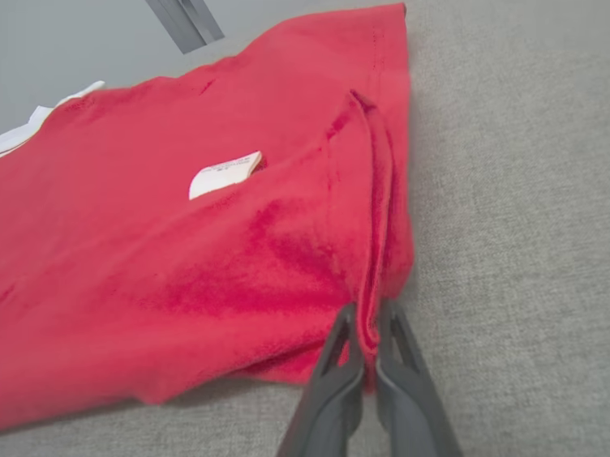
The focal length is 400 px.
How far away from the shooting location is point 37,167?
27.5cm

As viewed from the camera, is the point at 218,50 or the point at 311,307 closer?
the point at 311,307

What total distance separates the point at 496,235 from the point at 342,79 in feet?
0.332

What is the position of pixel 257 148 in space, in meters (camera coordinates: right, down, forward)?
(-0.020, -0.034, 0.184)

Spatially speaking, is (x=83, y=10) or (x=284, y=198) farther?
(x=83, y=10)

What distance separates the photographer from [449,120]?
0.156m

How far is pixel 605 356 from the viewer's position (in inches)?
3.31

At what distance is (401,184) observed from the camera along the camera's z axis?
125mm

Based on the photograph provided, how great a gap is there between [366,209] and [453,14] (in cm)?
15.5

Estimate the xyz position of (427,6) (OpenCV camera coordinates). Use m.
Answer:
(0.070, -0.125, 0.233)

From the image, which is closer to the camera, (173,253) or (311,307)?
(311,307)

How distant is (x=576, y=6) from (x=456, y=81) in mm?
70

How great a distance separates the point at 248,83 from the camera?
230 mm

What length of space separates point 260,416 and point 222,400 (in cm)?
1.5

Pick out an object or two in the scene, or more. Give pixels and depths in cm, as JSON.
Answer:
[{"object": "garment", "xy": [169, 263], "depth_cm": 14.2}]

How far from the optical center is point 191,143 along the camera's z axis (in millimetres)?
215

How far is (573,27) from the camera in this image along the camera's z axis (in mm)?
165

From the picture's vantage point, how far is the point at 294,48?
214mm
